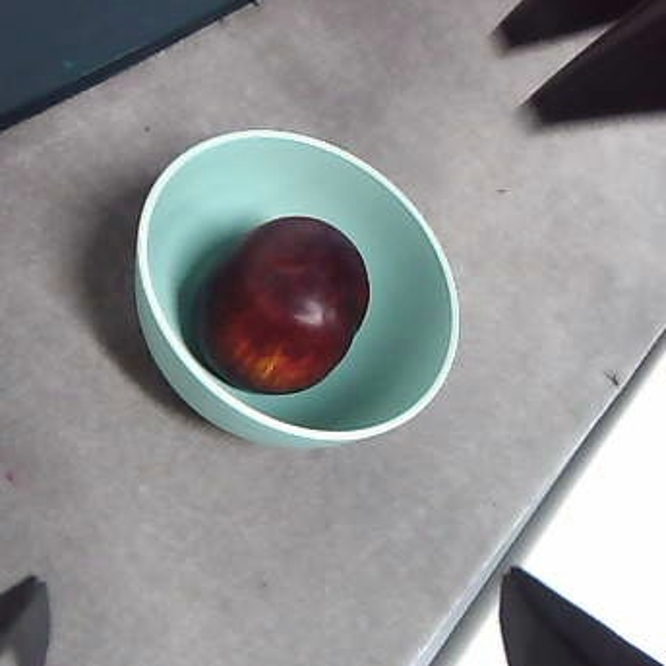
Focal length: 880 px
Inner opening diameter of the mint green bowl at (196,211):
11.5 centimetres
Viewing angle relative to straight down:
37 degrees
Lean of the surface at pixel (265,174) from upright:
12 degrees
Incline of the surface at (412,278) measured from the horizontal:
74 degrees
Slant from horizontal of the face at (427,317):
69 degrees
